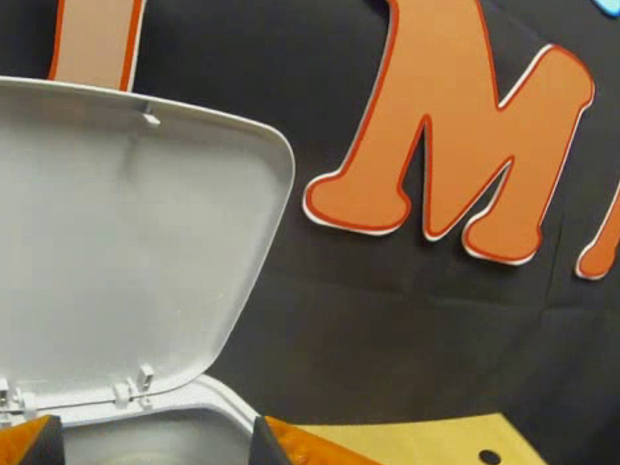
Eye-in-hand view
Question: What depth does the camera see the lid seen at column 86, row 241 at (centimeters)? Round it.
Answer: I'd say 18 centimetres.

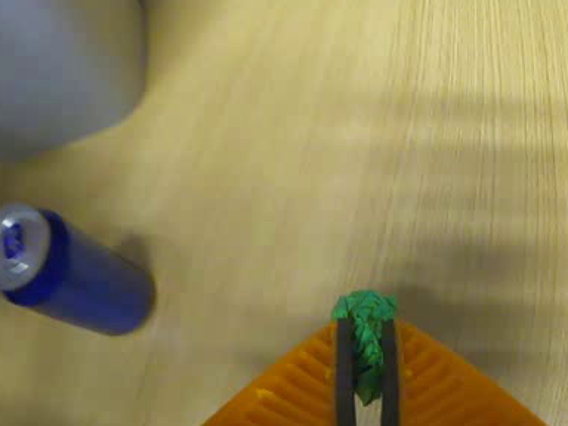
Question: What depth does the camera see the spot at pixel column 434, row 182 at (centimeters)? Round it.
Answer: I'd say 32 centimetres.

